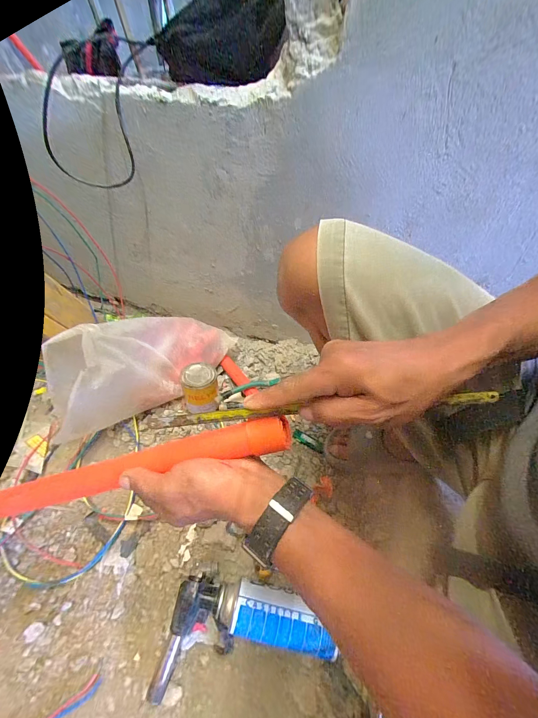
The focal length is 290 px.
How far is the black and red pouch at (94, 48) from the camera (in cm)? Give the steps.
Edges: (59, 43), (118, 43)
Physical size ≈ 12.8 cm
Apparent size = 118 - 59 = 59 px
Depth = focal length * physical size / apparent size = 290 * 12.8 / 59 = 62.9 cm
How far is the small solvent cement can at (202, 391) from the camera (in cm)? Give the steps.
Edges: (199, 363), (199, 413)
Physical size ≈ 12.1 cm
Apparent size = 413 - 363 = 50 px
Depth = focal length * physical size / apparent size = 290 * 12.1 / 50 = 70.2 cm
